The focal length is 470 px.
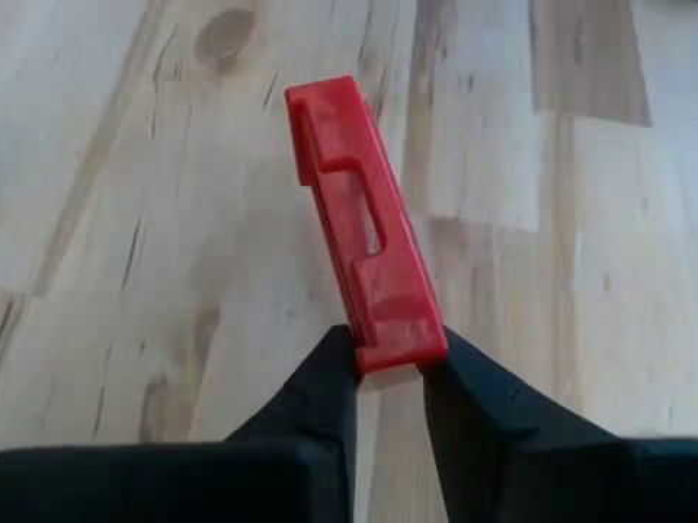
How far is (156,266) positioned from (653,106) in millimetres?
177

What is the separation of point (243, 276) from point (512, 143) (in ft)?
0.320

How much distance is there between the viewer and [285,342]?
0.121m

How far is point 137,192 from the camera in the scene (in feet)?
0.443

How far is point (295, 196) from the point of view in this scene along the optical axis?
0.457 feet

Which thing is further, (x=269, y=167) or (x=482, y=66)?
(x=482, y=66)

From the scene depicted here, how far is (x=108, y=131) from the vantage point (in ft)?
0.468

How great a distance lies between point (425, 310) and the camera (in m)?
0.082

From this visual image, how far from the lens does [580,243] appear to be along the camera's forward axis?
14.2 centimetres

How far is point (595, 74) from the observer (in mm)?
173

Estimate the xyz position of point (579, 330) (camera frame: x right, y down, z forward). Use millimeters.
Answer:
(64, 19, 130)

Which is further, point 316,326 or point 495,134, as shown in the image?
point 495,134

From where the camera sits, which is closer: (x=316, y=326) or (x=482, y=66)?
(x=316, y=326)

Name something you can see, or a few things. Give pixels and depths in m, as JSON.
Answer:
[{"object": "red block", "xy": [361, 259], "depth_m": 0.086}]

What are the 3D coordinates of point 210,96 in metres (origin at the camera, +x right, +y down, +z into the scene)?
(-0.045, -0.053, 0.152)

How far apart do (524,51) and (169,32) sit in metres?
0.128

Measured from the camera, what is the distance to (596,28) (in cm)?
18.5

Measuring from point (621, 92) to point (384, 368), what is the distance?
0.502ft
